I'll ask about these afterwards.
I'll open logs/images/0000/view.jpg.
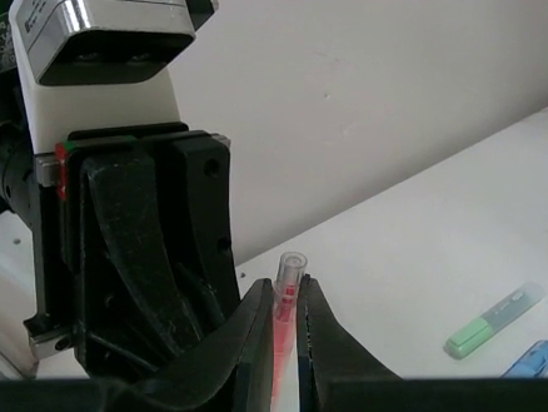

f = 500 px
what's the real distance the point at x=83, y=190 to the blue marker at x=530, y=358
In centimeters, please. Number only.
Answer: 41.4
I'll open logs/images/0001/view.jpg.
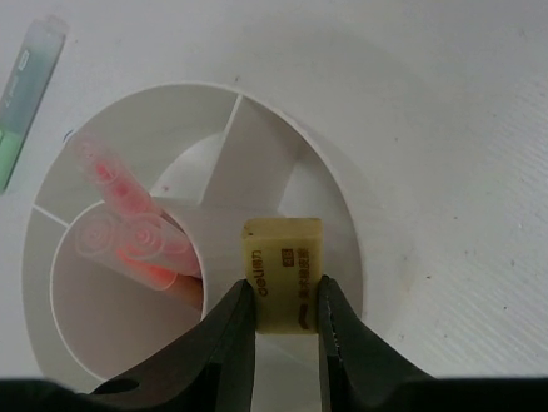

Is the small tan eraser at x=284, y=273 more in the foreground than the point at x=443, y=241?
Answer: yes
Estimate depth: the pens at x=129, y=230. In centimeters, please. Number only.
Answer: 13.9
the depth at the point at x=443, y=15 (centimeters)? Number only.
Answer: 23.6
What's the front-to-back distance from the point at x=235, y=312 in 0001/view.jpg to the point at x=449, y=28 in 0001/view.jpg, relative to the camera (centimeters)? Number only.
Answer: 12.1
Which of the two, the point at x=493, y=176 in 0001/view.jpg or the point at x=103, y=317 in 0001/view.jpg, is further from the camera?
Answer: point at x=493, y=176 in 0001/view.jpg
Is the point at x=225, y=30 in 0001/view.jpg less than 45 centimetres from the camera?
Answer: yes
